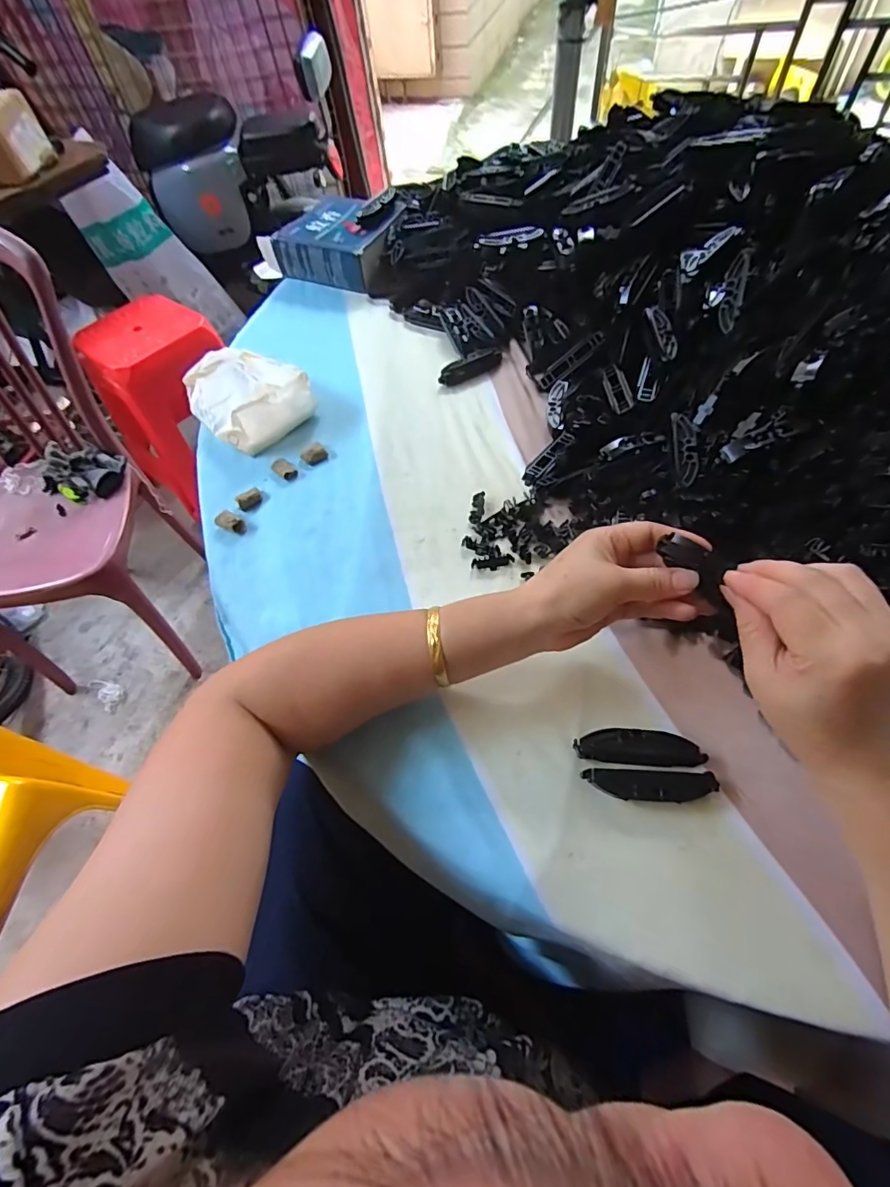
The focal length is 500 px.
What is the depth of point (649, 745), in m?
0.328
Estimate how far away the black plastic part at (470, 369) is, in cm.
55.7
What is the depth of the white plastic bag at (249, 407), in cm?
53.5
